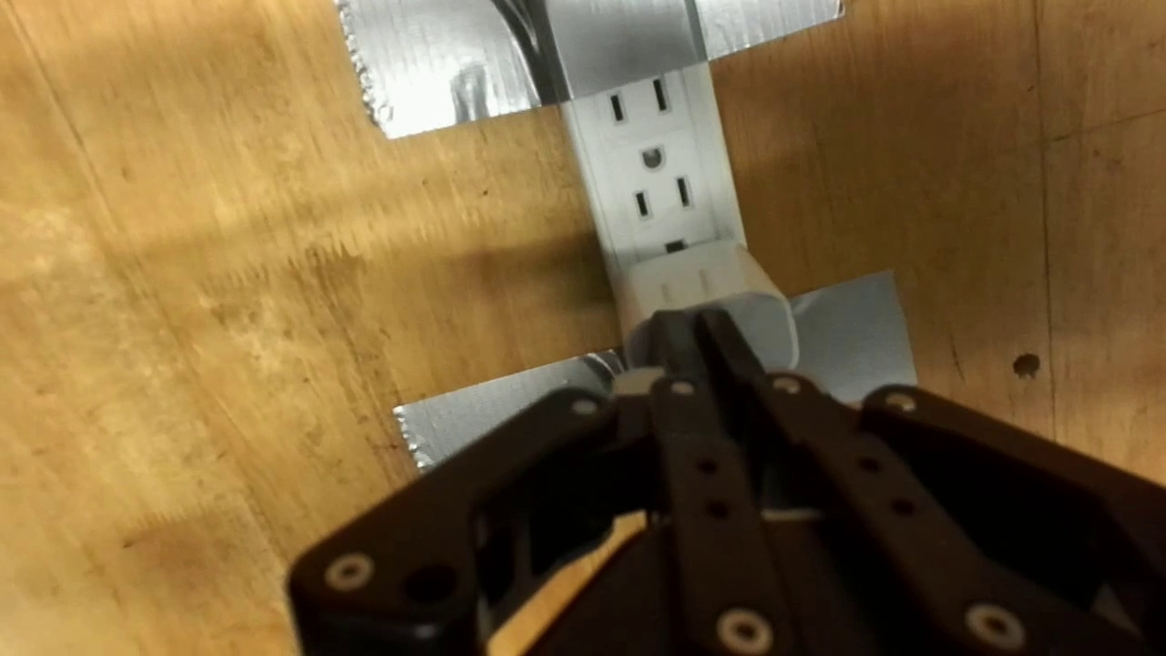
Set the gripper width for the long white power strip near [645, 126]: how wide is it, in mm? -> 42
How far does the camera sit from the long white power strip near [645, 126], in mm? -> 192
